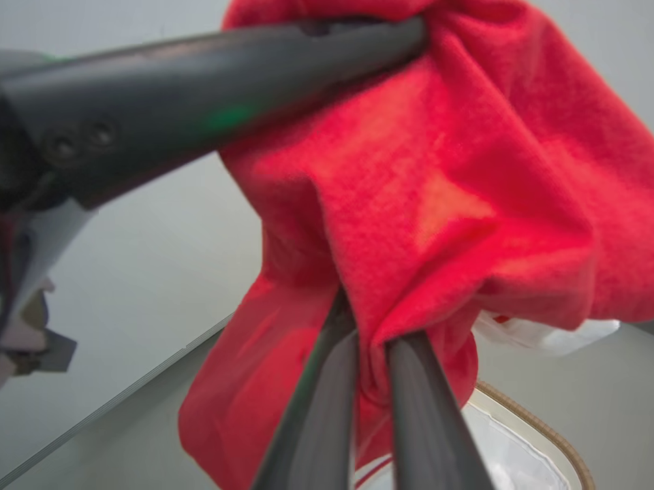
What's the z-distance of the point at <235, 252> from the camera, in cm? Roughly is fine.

60 cm

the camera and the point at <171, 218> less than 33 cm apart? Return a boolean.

false

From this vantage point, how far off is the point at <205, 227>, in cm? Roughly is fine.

55 cm

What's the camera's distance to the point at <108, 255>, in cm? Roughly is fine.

47 cm

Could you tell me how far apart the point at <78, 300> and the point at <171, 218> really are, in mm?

157 mm

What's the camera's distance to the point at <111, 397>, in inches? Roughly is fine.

22 in

